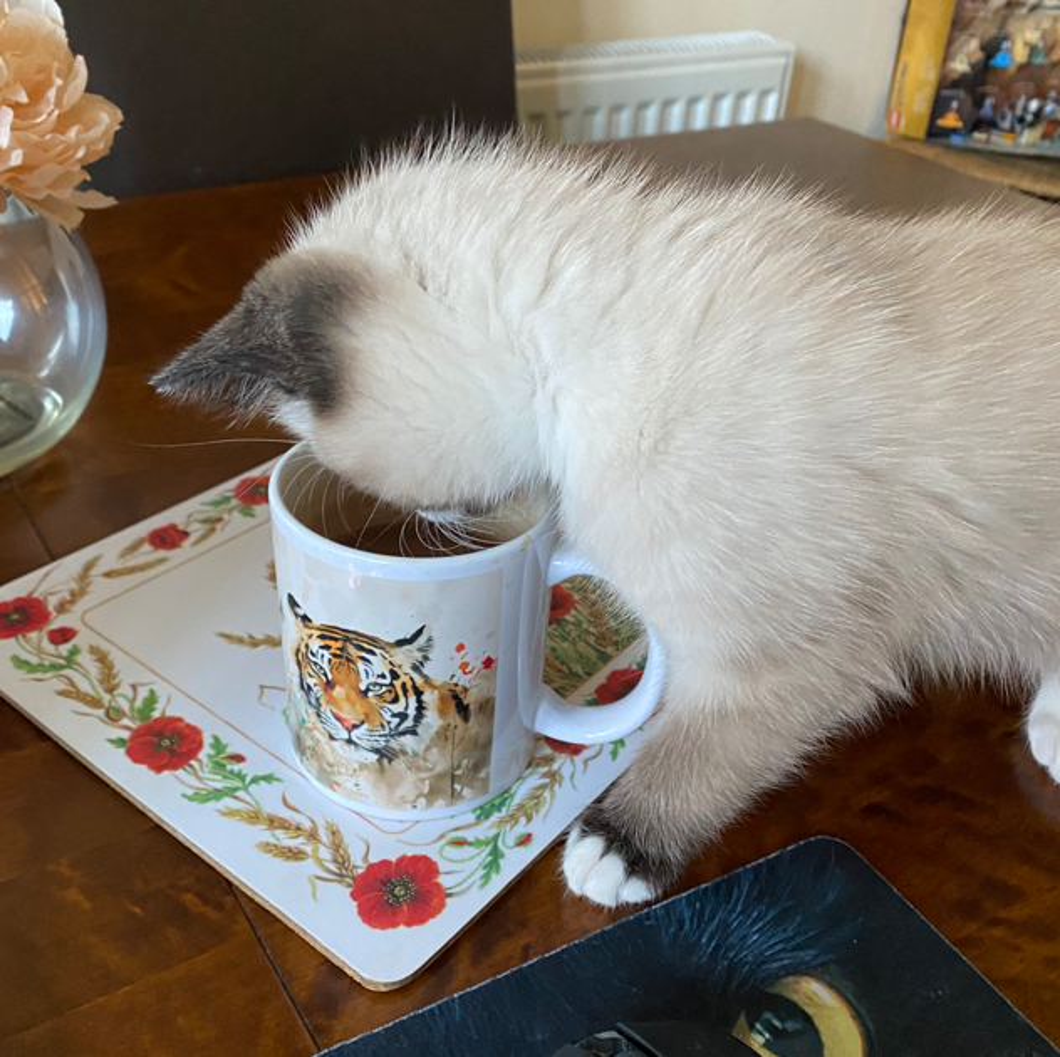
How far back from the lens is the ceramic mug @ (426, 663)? Around 42.0 cm.
